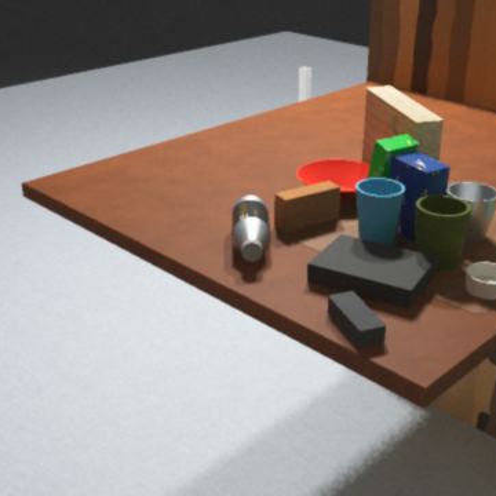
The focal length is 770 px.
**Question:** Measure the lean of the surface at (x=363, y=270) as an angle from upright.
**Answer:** about 88 deg

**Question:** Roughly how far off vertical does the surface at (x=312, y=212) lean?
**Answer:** about 0 deg

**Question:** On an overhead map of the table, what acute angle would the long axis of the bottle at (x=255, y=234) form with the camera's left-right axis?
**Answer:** about 89 deg

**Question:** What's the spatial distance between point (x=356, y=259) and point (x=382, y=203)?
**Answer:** about 0.10 m

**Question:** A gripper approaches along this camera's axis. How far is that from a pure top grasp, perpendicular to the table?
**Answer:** about 63 deg

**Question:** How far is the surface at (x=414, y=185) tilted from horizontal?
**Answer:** about 90 deg

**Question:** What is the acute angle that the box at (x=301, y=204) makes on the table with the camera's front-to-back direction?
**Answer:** about 59 deg

